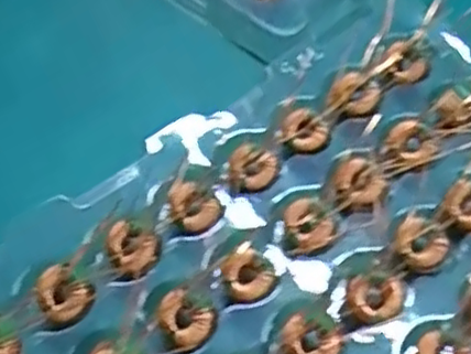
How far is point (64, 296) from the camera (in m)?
0.275
